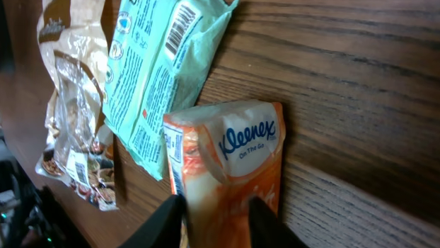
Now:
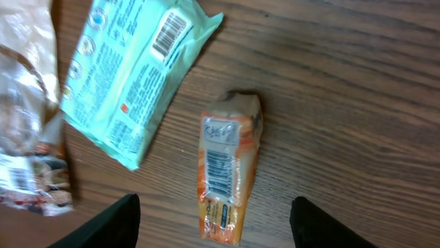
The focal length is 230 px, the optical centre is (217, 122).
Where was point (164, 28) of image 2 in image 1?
[175, 24]
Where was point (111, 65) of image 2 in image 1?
[134, 69]
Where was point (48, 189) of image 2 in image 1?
[99, 185]
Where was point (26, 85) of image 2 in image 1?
[88, 90]
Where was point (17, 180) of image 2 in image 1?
[80, 173]
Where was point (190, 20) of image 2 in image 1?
[200, 10]
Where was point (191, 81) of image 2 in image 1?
[213, 85]
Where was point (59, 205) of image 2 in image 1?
[105, 202]
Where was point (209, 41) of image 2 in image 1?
[229, 34]
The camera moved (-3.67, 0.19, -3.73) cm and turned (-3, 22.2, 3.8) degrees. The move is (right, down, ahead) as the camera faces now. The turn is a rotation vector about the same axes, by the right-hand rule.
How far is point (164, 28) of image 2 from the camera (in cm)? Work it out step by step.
Same point in image 1: (175, 24)
Lens distortion: small
Corrected for the turn = (175, 24) rotated by (3, -22.2, -3.8) degrees = (59, -3)
Parallax in x = 59 − 164 = -105 px
Pixels from centre = 59 − 217 = -158 px
Depth = (focal length × move right − pixels from centre × move ahead) / parallax = (230 × (-3.67) − (-158) × (-3.73)) / (-105) = (-844.1 − 589.34) / (-105) = -1433.44 / (-105) = 13.7 cm
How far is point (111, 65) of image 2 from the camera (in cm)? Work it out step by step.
Same point in image 1: (134, 69)
Lens distortion: small
Corrected for the turn = (134, 69) rotated by (3, -22.2, -3.8) degrees = (2, 50)
Parallax in x = 2 − 111 = -109 px
Pixels from centre = 2 − 217 = -215 px
Depth = (focal length × move right − pixels from centre × move ahead) / parallax = (230 × (-3.67) − (-215) × (-3.73)) / (-109) = (-844.1 − 801.95) / (-109) = -1646.05 / (-109) = 15.1 cm
